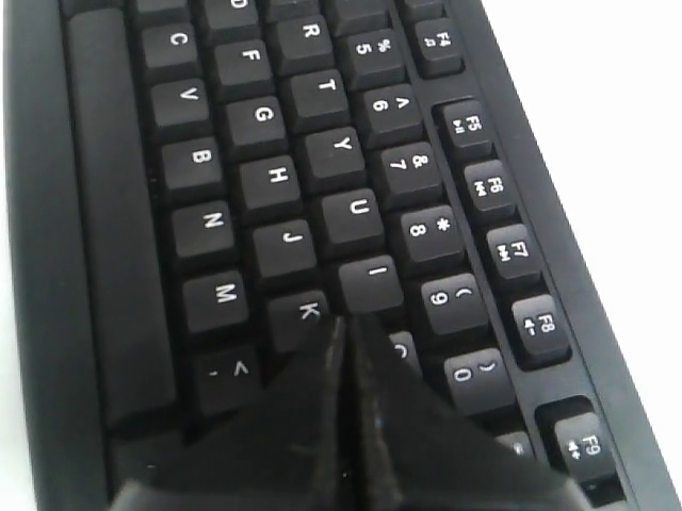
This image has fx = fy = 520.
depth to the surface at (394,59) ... 0.152 meters
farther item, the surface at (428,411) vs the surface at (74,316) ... The surface at (74,316)
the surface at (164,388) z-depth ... 0.122 meters
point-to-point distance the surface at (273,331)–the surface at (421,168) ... 0.058 meters
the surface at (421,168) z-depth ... 0.142 meters
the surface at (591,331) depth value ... 0.132 meters
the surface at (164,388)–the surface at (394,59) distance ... 0.107 meters
